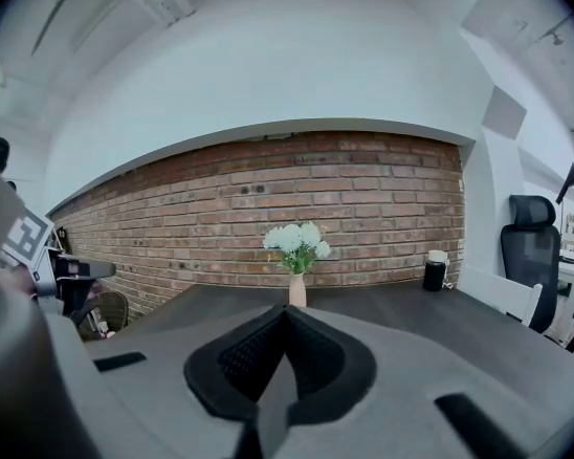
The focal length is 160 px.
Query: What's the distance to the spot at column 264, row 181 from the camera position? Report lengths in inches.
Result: About 26.3 inches.
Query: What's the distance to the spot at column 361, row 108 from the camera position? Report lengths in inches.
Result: About 18.8 inches.
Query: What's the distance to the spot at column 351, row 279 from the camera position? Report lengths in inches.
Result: About 25.8 inches.
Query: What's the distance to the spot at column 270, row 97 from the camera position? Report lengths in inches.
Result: About 20.0 inches.
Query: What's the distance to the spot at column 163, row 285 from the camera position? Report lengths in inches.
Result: About 30.2 inches.
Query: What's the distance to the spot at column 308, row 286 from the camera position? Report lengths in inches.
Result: About 26.6 inches.
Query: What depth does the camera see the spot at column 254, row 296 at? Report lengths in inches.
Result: About 24.1 inches.
